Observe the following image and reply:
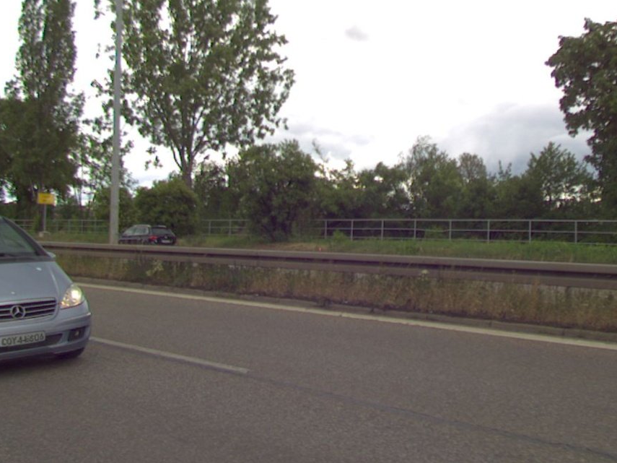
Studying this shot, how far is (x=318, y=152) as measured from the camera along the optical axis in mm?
46136

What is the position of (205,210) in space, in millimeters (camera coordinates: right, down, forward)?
(-7671, -1524, 54334)

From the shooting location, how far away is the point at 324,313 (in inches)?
414

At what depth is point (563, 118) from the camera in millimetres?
35675

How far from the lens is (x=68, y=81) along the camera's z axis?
60142 mm

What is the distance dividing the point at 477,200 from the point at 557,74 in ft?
30.5

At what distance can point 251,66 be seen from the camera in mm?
49950

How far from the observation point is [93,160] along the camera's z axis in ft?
229

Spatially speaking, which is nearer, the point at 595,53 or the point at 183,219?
the point at 595,53

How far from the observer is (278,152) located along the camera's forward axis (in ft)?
127

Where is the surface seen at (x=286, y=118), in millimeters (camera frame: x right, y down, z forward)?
(-1519, -7870, 51191)

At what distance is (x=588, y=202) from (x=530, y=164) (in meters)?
5.98

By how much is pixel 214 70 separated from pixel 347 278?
152 feet

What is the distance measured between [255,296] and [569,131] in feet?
83.9

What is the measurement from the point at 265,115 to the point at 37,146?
19.2 metres

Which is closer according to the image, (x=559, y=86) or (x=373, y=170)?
(x=559, y=86)

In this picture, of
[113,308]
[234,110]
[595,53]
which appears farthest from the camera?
[234,110]

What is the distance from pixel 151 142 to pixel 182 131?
20.7 feet

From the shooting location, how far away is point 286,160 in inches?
1475

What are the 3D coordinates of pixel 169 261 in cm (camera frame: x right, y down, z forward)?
(-291, 60, 1541)

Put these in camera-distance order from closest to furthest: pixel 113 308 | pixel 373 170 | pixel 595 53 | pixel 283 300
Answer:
pixel 113 308, pixel 283 300, pixel 595 53, pixel 373 170

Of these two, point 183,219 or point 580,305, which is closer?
point 580,305

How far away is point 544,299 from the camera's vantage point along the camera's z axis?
9.29 m
